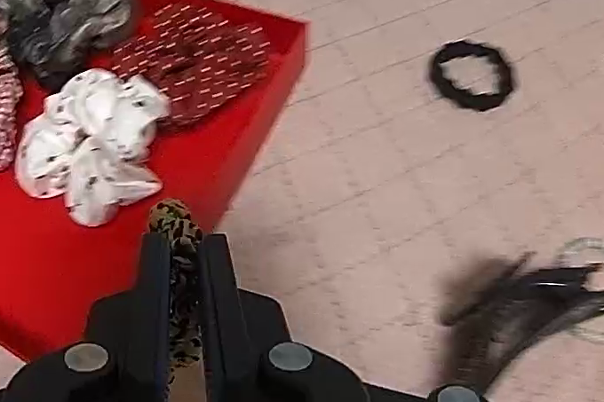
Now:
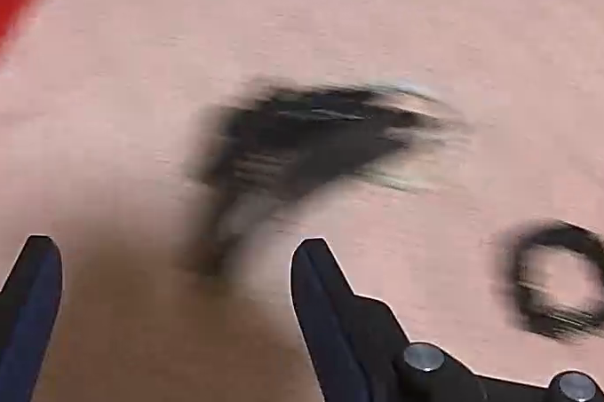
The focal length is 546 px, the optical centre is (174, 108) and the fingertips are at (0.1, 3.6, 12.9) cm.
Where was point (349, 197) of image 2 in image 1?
[553, 347]
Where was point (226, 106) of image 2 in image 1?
[469, 255]
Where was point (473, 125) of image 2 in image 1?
out of view
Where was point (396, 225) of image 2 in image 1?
[581, 373]
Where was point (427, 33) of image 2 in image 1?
out of view
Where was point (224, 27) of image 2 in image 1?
[463, 167]
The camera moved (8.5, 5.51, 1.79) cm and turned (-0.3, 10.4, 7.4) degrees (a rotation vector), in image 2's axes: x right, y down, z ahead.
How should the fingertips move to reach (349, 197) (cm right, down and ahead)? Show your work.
Match in image 1: (553, 347)
Lens distortion: too large to triangulate
Estimated depth ≈ 20.9 cm
Right of the camera ≈ 7.0 cm
Down from the camera ≈ 3.6 cm
Offset = (right, down, depth) − fingertips = (7.0, 3.6, 20.9) − (0.1, 3.6, 12.9) = (6.9, 0.0, 8.0) cm
Would the fingertips close on that exact spot? no
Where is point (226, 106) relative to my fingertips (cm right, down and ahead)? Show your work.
Match in image 1: (469, 255)
Lens distortion: too large to triangulate
Estimated depth ≈ 24.5 cm
Right of the camera = (x − centre x) × depth ÷ focal length = (226 − 174) × 24.5 ÷ 546 = 2.3 cm
Down from the camera = (y − centre y) × depth ÷ focal length = (106 − 108) × 24.5 ÷ 546 = -0.1 cm
Offset = (right, down, depth) − fingertips = (2.3, -0.1, 24.5) − (0.1, 3.6, 12.9) = (2.2, -3.7, 11.6) cm
Would the fingertips close on that exact spot? no
